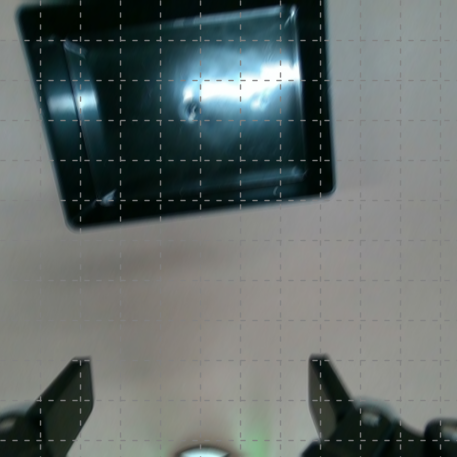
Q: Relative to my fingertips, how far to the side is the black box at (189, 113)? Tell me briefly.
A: Approximately 3.4 cm left.
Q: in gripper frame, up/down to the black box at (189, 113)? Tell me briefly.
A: Target offset 17.8 cm up.
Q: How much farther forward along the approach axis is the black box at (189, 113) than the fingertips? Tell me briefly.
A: Still 36.5 cm.
